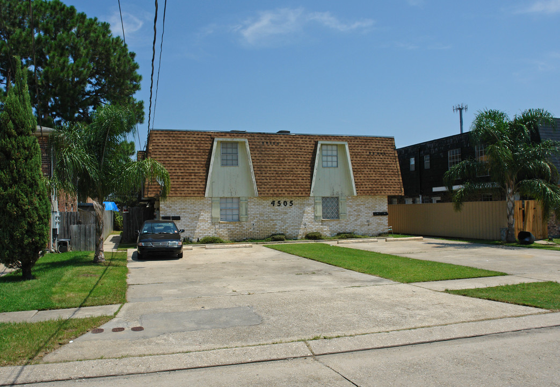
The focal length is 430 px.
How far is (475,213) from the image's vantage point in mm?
23250

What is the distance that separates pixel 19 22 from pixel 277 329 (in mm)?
29850

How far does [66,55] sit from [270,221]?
57.3ft

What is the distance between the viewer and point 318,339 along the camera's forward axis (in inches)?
250

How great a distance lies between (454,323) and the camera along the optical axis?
707 cm

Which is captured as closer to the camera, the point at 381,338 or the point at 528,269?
the point at 381,338

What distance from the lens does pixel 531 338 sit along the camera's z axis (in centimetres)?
635

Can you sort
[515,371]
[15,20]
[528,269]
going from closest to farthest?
[515,371] < [528,269] < [15,20]

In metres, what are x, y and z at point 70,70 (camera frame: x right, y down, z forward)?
(-13.31, -7.84, 27.66)

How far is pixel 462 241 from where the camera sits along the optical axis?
22344mm

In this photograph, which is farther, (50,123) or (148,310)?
(50,123)

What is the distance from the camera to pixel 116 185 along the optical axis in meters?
14.6

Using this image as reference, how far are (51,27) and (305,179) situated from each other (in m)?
19.3

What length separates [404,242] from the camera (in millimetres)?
23469

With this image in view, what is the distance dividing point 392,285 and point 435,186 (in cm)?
2159

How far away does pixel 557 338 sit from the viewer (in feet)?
20.7

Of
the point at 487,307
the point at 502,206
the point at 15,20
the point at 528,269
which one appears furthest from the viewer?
the point at 15,20

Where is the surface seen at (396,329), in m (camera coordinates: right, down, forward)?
(1.83, 2.13, 6.82)

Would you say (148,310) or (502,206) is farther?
(502,206)

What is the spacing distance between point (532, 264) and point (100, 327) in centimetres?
1258

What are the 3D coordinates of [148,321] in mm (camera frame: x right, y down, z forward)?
(-2235, 2176, 7391)

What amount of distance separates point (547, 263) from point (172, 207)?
16.4 m

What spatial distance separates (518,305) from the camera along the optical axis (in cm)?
820
